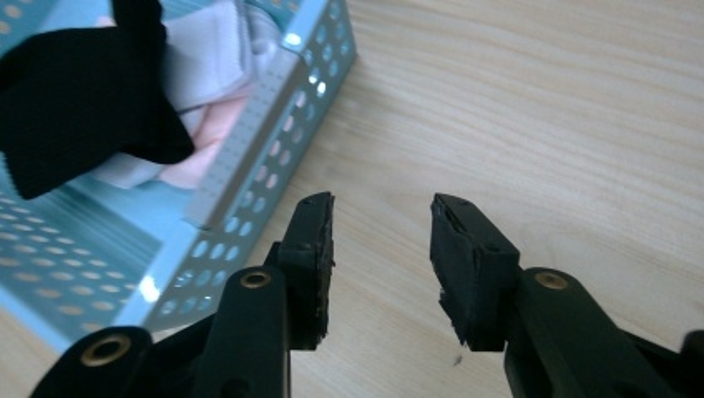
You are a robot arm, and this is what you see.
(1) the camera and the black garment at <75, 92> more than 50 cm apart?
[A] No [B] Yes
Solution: [A]
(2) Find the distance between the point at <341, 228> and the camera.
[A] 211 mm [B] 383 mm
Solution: [A]
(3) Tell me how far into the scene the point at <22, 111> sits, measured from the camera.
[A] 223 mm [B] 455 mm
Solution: [A]
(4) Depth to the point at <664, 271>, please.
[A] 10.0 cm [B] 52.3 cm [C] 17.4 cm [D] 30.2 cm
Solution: [C]
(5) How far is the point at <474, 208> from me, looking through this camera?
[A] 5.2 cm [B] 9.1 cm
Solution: [B]
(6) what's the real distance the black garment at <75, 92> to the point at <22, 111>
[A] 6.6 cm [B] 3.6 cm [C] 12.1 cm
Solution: [B]
